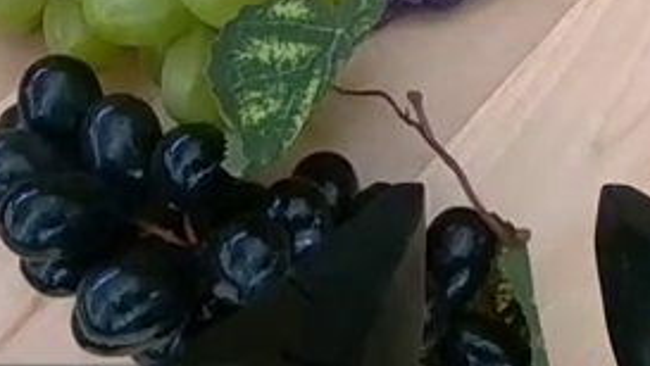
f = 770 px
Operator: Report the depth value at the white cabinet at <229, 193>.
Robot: not in frame
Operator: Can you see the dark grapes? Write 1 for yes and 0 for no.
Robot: 1
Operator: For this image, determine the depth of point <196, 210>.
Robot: about 18.2 cm
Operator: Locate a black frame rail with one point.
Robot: no black frame rail in view
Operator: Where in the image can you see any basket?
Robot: not visible
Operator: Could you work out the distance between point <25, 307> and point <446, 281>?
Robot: about 11.9 cm
